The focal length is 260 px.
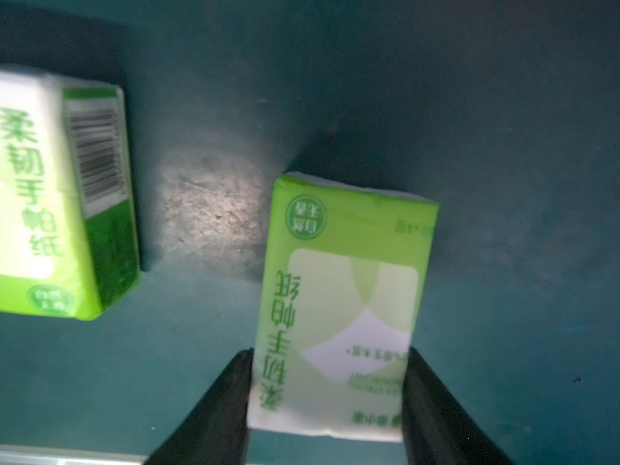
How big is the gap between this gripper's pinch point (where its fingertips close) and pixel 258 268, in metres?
0.047

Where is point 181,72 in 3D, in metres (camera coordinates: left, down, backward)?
(0.043, -0.050, -0.087)

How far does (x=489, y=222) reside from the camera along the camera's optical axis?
111mm

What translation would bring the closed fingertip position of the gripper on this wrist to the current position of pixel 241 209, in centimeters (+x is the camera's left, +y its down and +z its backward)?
(3.1, -5.6, -1.0)

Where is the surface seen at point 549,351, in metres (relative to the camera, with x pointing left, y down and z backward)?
(-0.132, 0.061, -0.143)

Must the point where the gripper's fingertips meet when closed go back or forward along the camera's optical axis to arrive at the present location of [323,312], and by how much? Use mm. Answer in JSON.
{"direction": "back", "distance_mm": 19}

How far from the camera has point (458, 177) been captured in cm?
10.3

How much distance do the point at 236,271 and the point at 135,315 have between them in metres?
0.055

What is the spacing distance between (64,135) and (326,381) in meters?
0.099

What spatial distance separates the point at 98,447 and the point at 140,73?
205 millimetres

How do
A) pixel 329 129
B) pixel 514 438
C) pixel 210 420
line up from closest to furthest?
1. pixel 210 420
2. pixel 329 129
3. pixel 514 438

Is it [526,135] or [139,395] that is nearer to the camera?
[526,135]

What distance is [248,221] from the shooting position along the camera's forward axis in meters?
0.109

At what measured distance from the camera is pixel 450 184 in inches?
4.09

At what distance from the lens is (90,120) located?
0.257 feet

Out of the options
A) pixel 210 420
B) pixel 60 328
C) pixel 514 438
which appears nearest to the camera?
pixel 210 420

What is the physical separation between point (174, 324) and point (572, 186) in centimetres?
18.7

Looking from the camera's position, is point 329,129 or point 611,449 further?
point 611,449

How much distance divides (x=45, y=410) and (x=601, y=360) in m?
0.315

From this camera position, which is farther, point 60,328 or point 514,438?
point 514,438

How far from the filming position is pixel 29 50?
84mm

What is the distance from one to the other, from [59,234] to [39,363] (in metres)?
0.106

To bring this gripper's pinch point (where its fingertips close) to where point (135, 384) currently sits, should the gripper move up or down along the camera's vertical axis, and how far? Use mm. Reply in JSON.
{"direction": "down", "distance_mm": 30}

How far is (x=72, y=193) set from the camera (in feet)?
0.256

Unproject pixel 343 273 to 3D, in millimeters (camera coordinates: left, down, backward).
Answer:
(-10, 11, -76)

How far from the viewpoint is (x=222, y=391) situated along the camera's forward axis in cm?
7.4

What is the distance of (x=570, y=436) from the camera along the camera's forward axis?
17.5 centimetres
